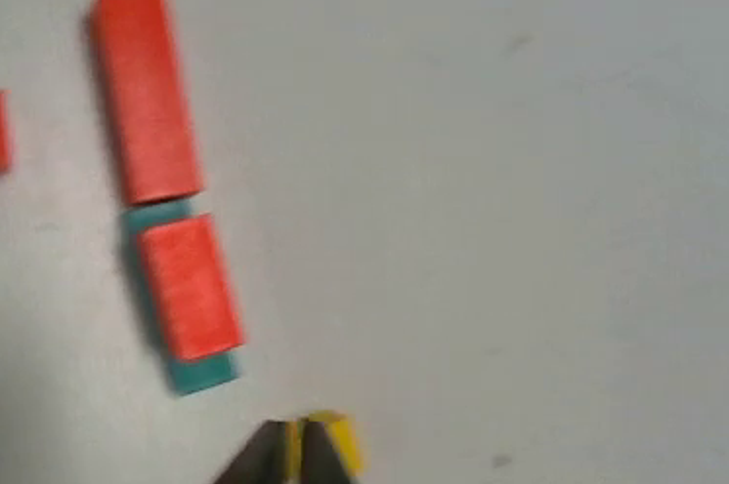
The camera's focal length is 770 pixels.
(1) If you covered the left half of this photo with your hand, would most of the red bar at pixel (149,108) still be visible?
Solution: no
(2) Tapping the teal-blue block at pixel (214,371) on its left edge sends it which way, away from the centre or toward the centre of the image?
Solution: toward the centre
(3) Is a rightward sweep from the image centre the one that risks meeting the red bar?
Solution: no
